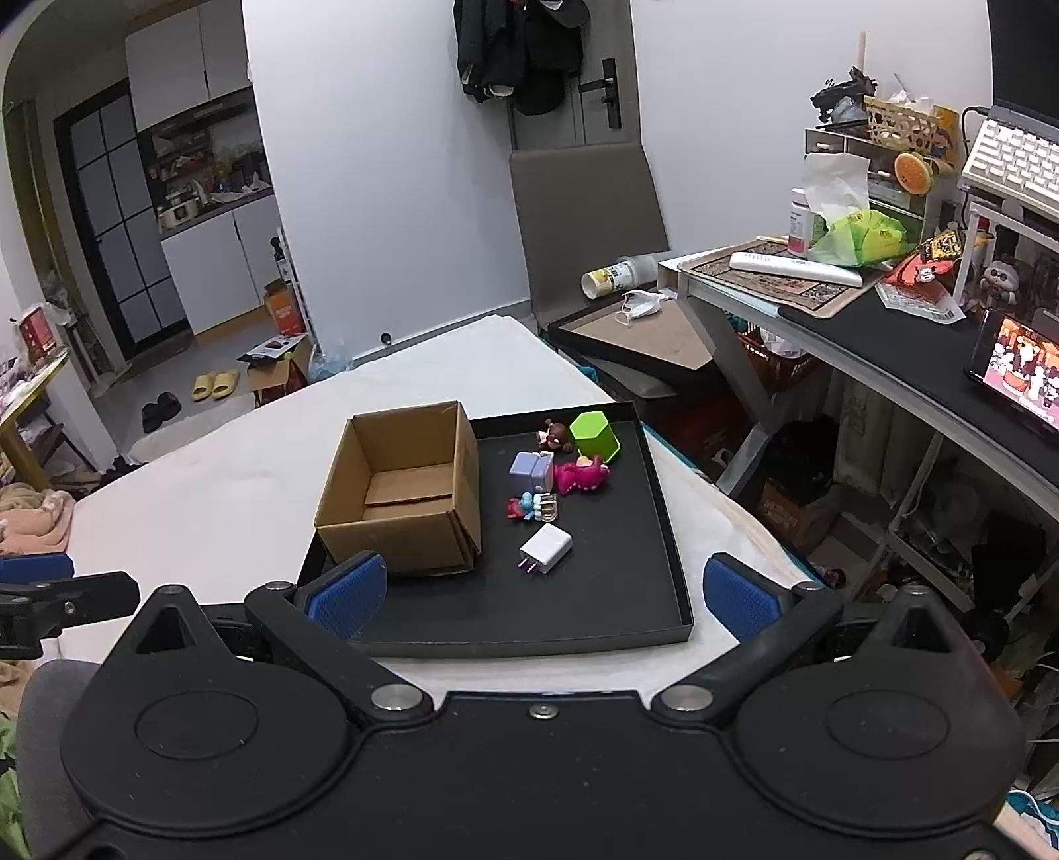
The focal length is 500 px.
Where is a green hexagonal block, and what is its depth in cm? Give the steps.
Location: (594, 434)
Endpoints: (583, 413), (606, 463)
Size in the image = sqrt((606 - 583)**2 + (463 - 413)**2) = 55 px
True size ~ 7.1 cm
Distance from the camera = focal length * true size / size in the image = 500 * 7.1 / 55 = 64.5 cm
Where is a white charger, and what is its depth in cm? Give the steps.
Location: (547, 550)
Endpoints: (523, 570), (563, 531)
Size in the image = sqrt((563 - 523)**2 + (570 - 531)**2) = 56 px
True size ~ 6.1 cm
Distance from the camera = focal length * true size / size in the image = 500 * 6.1 / 56 = 54.5 cm
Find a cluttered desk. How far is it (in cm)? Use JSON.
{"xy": [881, 311], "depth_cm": 43.7}
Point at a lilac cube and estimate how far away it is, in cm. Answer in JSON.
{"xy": [525, 469], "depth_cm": 58.7}
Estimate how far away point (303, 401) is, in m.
0.879
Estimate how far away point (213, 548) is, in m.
0.591
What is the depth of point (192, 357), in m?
2.342
